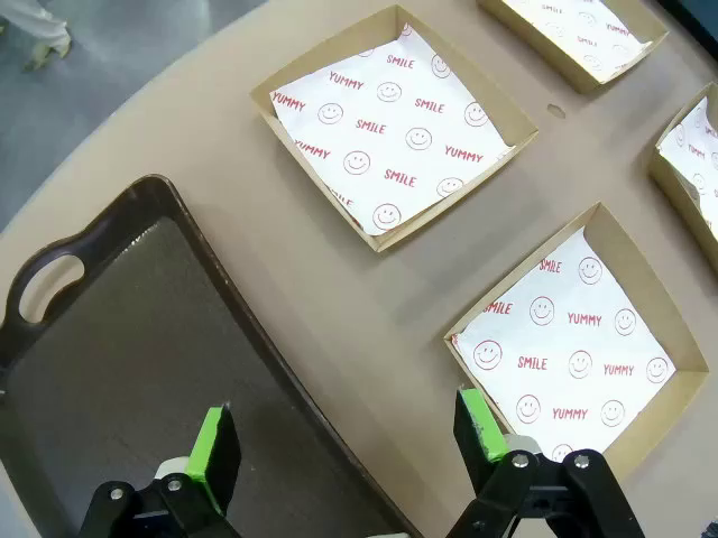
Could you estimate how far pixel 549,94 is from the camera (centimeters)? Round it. Roughly 26 centimeters.
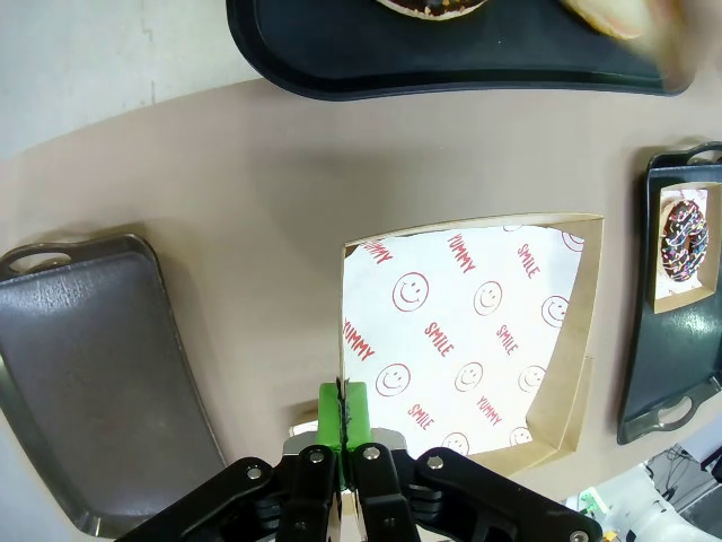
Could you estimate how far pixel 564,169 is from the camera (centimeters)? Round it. Roughly 36 centimeters.
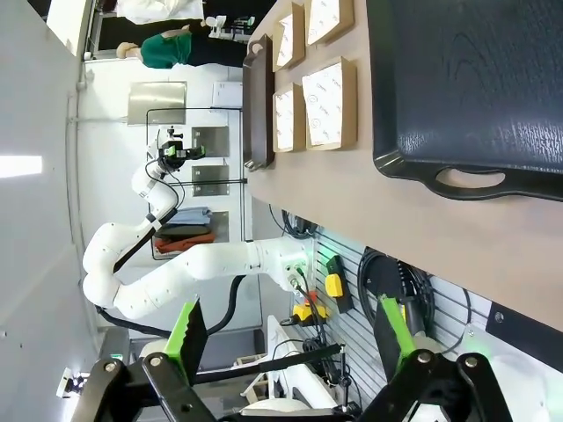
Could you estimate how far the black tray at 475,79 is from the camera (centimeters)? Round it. Roughly 25 centimeters.
